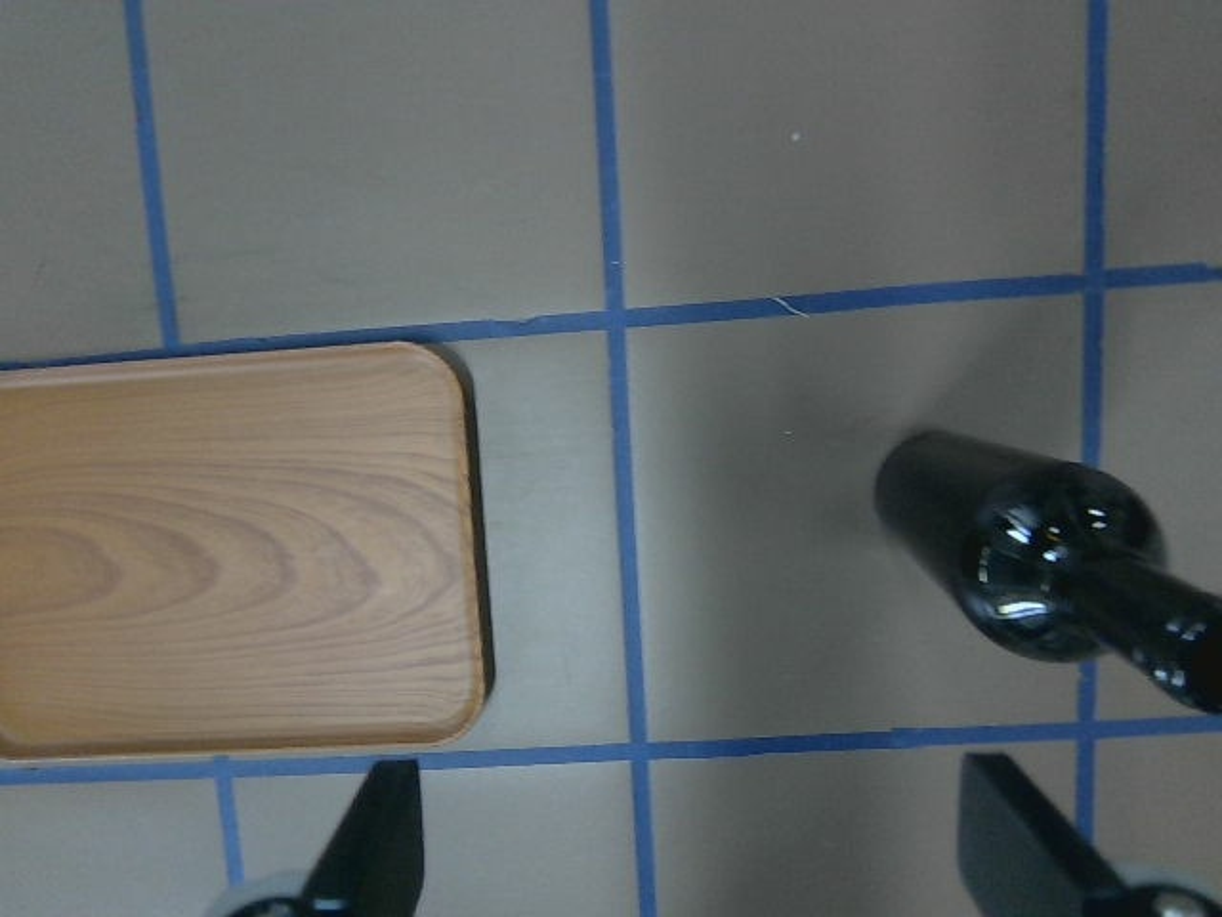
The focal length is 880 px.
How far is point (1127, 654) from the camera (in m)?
0.246
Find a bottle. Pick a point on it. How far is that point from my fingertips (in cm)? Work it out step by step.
Where the fingertips would meet: pixel (684, 778), depth ≈ 16.0 cm
Bottle: pixel (1045, 549), depth ≈ 29.7 cm
Ahead = object depth − fingertip depth = 29.7 − 16.0 = 13.7 cm
Right of the fingertips ≈ 13.2 cm
Down from the fingertips ≈ -2.7 cm
Distance = √(ahead² + right² + down²) = √(13.7² + 13.2² + (-2.7)²) = 19.2 cm
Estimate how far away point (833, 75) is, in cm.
44.2
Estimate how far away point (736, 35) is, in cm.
44.2
